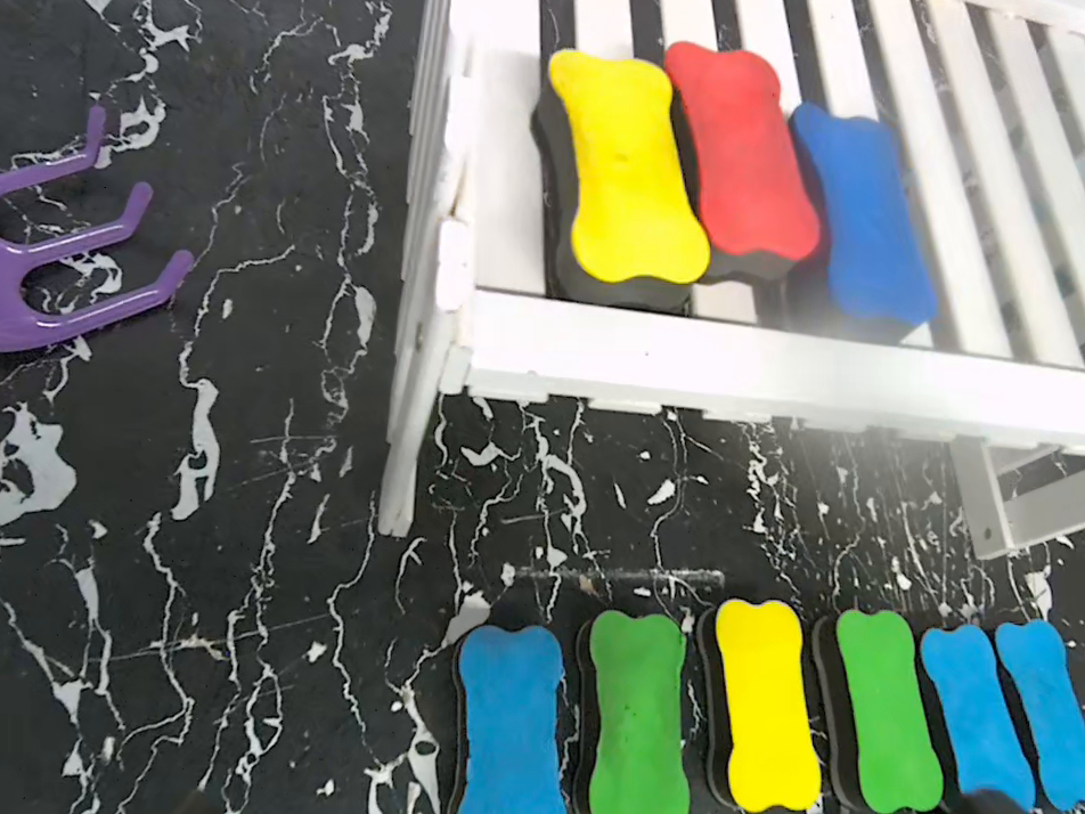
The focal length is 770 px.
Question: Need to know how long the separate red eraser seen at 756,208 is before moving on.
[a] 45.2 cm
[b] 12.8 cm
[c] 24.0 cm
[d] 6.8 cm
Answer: d

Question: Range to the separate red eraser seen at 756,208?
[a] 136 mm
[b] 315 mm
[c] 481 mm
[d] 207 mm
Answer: d

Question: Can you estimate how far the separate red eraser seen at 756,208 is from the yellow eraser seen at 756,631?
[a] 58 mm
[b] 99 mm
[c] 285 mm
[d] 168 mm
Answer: d

